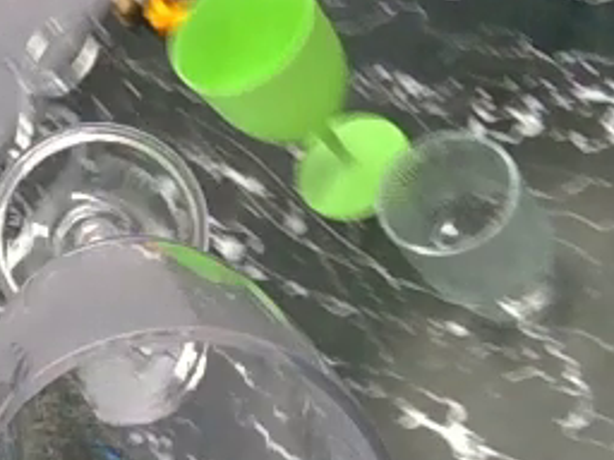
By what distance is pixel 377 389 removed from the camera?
643mm

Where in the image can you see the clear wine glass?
(183, 396)

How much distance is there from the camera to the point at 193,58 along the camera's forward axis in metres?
0.593

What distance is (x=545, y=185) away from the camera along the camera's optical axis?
2.162ft

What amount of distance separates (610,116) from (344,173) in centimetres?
15.6

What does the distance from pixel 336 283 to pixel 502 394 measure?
0.402 feet

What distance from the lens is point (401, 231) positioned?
0.563 metres

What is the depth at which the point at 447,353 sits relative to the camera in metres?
0.637

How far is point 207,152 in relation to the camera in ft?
2.525

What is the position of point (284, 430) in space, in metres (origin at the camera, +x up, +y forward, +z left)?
(-0.030, 0.159, 0.004)

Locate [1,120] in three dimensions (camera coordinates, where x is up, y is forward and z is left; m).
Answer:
(0.093, 0.854, 0.256)

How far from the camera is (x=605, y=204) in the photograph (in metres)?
0.641

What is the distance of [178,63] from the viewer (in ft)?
1.923
